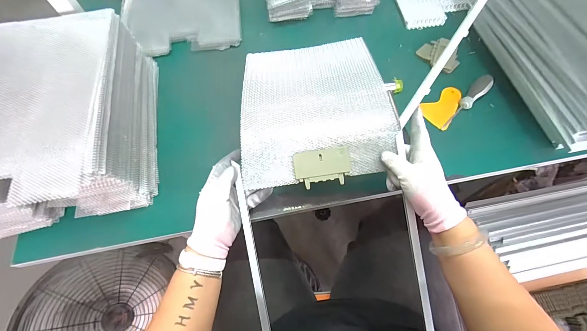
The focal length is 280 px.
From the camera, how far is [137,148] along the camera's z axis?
1.589ft

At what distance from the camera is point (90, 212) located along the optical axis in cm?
45.7

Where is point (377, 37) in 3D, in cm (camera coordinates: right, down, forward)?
(19.6, -29.7, 64.7)

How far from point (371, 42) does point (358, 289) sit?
55.2cm

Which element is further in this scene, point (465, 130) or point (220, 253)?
point (465, 130)

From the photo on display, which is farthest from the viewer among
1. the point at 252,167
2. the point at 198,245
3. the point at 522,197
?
the point at 522,197

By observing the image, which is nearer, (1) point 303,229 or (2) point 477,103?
(2) point 477,103

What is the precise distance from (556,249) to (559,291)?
4.70 inches

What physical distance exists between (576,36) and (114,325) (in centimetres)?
119.9

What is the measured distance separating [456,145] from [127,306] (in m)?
1.02

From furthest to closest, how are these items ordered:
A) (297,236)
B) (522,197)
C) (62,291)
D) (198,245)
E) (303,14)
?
(297,236) > (522,197) > (62,291) > (303,14) > (198,245)

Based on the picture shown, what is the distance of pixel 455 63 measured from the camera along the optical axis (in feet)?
1.92

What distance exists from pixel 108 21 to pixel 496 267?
2.330 ft

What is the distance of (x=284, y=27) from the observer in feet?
2.23

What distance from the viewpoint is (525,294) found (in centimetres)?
34.9

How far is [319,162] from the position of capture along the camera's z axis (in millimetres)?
430

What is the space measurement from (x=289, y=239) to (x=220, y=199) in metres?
0.79

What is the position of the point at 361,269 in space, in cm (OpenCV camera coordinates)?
(14.8, 22.7, 60.8)

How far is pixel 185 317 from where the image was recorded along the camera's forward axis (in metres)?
0.36

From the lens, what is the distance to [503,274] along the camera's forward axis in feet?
1.15

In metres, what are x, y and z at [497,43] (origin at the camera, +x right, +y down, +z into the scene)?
(0.383, -0.230, 0.525)

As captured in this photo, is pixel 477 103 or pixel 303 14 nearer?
pixel 477 103

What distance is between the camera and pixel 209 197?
0.41 m
